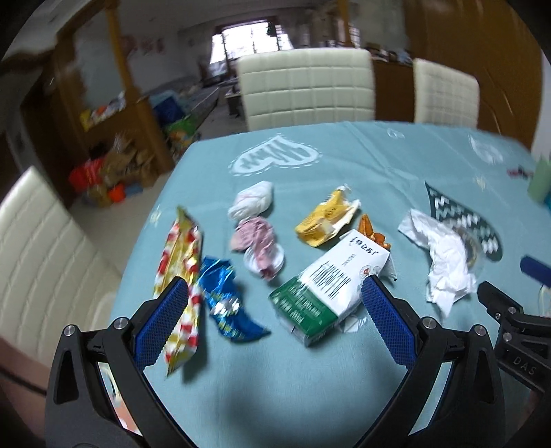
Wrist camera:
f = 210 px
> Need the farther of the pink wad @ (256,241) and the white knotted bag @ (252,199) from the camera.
The white knotted bag sits farther back.
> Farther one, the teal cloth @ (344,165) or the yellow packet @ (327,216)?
It's the teal cloth.
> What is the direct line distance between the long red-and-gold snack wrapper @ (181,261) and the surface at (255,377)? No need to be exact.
Around 15 cm, point to point.
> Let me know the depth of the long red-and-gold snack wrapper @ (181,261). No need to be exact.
Somewhere near 22 cm.
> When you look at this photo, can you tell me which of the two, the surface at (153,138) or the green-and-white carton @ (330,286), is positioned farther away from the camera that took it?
The surface at (153,138), it's more distant.
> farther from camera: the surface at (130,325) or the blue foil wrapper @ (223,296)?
Farther: the blue foil wrapper @ (223,296)
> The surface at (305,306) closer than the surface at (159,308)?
nope
